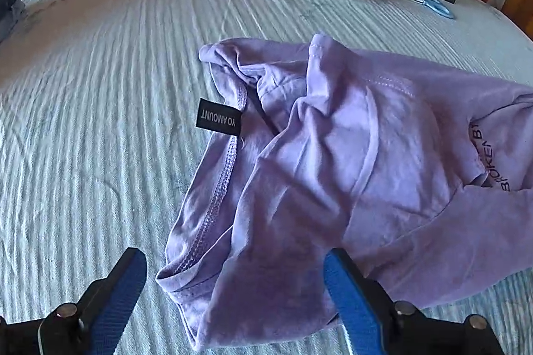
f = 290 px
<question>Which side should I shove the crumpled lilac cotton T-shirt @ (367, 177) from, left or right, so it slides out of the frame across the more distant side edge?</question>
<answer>right</answer>
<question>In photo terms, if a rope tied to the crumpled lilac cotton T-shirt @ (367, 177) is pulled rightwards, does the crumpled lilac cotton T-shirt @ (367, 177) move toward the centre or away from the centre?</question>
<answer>away from the centre</answer>
